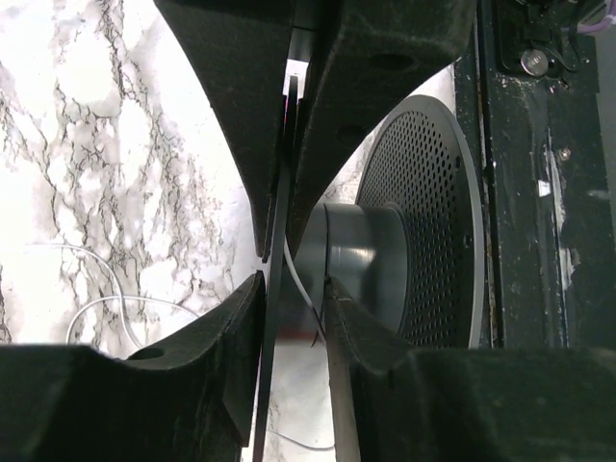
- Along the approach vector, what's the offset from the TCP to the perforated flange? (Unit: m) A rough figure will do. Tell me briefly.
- 0.05 meters in the pointing direction.
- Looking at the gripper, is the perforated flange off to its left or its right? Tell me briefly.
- It's right for the perforated flange.
